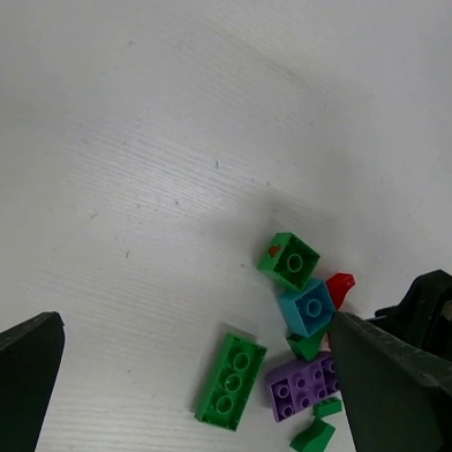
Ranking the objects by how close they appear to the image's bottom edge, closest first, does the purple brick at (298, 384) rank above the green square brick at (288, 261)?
Yes
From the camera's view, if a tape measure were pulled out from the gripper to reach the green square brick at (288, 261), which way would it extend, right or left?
Right
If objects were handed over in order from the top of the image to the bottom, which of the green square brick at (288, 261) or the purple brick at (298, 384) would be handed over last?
The purple brick
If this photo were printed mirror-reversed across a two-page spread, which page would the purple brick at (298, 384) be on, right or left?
Left
